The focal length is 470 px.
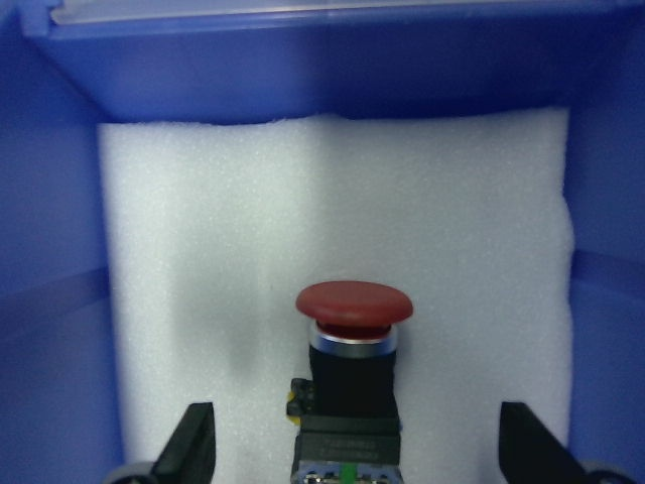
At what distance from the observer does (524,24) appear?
0.136 metres

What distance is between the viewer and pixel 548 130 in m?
0.168

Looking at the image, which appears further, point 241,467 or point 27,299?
point 241,467

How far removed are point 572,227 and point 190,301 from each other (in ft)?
0.470

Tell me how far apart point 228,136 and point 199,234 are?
38 millimetres

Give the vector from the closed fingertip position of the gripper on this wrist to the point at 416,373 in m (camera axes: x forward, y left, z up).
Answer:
(0.018, -0.022, 0.008)

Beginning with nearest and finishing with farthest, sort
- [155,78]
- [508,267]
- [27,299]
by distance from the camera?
[27,299], [155,78], [508,267]

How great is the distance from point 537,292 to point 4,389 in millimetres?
172

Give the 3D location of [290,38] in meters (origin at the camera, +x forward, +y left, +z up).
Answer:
(0.139, 0.010, 0.061)

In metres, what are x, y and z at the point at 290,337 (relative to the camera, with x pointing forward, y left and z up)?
(0.177, 0.013, -0.035)

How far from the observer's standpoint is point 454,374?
0.178m

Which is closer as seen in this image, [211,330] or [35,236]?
[35,236]

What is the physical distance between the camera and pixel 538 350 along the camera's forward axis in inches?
6.92

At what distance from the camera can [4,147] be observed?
4.95 inches

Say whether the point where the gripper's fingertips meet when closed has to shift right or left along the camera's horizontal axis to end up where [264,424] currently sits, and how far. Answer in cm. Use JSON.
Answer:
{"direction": "left", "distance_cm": 3.6}

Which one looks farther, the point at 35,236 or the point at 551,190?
the point at 551,190

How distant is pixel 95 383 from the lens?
0.544 ft

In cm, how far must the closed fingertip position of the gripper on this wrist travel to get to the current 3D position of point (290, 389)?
2.7

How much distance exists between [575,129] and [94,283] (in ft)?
0.588

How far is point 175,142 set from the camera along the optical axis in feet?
0.561

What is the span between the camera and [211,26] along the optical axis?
5.31 inches

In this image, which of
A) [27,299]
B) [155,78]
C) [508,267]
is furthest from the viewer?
[508,267]

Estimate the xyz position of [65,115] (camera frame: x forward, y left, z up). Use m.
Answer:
(0.152, 0.085, 0.042)

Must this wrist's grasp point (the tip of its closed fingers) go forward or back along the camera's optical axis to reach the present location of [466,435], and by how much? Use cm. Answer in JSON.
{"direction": "forward", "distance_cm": 2.0}

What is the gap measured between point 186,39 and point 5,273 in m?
0.083

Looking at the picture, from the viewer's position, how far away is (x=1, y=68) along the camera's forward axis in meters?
0.126

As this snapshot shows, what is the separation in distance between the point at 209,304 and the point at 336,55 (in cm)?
9.9
